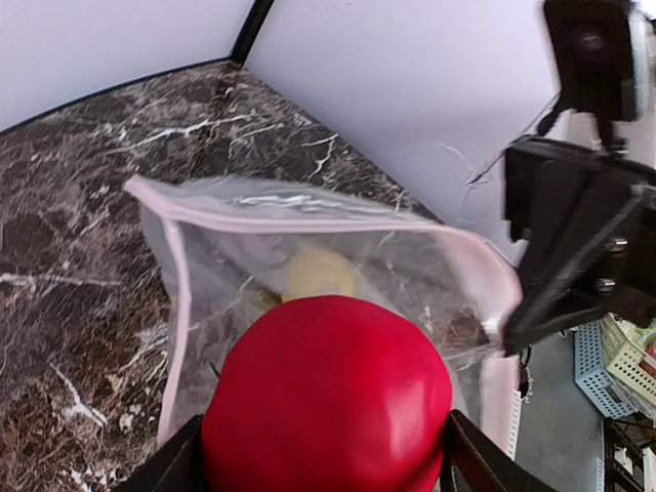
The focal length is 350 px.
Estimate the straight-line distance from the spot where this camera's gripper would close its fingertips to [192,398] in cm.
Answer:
23.2

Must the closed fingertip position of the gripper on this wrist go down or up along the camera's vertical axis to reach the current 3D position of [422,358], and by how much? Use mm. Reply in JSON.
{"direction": "up", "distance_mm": 26}

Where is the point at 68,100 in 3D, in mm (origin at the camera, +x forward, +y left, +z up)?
(410, 385, 224)

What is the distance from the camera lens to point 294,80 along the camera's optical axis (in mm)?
738

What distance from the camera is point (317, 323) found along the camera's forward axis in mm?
84

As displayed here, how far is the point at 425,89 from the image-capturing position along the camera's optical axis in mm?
627

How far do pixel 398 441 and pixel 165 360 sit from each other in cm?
27.5

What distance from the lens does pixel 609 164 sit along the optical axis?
4.29 inches

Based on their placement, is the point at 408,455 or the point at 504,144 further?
the point at 504,144

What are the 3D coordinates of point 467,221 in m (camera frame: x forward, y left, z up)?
(0.736, -0.331, 0.056)

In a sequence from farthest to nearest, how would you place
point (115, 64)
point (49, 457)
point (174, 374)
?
point (115, 64) → point (174, 374) → point (49, 457)

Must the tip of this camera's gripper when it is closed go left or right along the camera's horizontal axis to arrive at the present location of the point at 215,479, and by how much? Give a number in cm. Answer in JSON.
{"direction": "left", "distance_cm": 2.8}

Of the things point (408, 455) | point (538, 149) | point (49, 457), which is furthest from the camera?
point (49, 457)

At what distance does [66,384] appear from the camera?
225 millimetres

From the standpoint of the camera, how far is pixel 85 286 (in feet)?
0.924

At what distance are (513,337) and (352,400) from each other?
0.204ft

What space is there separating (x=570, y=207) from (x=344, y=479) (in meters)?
0.118

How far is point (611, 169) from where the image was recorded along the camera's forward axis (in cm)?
10.6

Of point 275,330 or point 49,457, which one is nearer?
point 275,330

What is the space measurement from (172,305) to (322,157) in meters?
0.385

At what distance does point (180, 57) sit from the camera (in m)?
0.583

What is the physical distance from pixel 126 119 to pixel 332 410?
1.661 feet

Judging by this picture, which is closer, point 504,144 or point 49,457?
point 49,457

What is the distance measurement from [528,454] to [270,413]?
1.850 ft

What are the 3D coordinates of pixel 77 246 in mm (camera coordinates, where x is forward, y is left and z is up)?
(298, 245, 1)

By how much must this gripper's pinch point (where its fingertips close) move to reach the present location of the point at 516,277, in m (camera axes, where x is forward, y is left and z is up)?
(0.013, -0.064, 0.044)

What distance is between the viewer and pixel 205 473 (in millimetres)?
77
